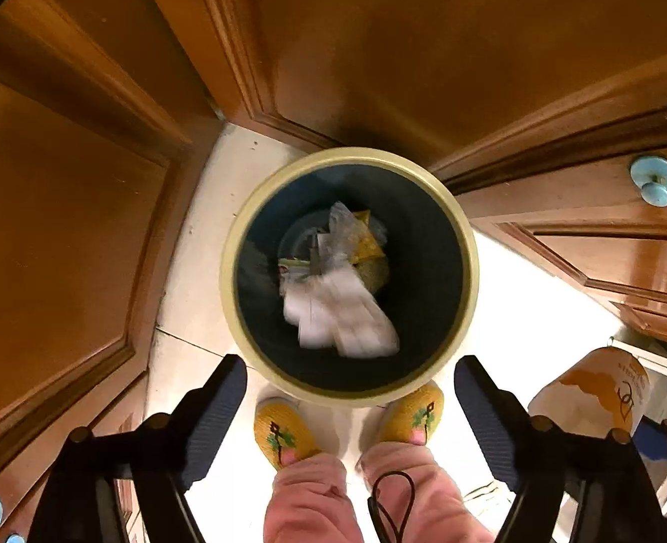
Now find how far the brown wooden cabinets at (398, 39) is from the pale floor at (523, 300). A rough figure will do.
56 cm

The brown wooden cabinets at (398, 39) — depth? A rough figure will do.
15 cm

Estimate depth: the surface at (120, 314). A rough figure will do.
30 cm

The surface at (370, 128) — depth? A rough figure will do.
29 cm

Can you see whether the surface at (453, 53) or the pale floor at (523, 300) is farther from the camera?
the pale floor at (523, 300)

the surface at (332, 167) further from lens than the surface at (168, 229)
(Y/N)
N

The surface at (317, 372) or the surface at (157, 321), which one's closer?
the surface at (317, 372)

